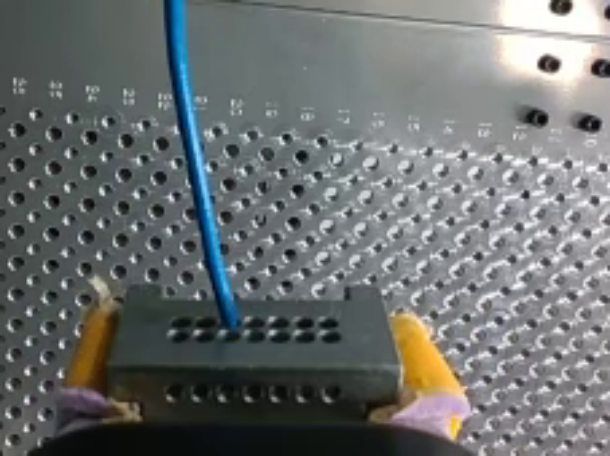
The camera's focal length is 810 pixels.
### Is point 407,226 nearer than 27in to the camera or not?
Yes

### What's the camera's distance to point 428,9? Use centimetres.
43.6cm

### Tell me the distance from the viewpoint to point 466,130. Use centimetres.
46.0cm

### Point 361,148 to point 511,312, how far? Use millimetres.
139mm

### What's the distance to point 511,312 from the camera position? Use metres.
0.500m

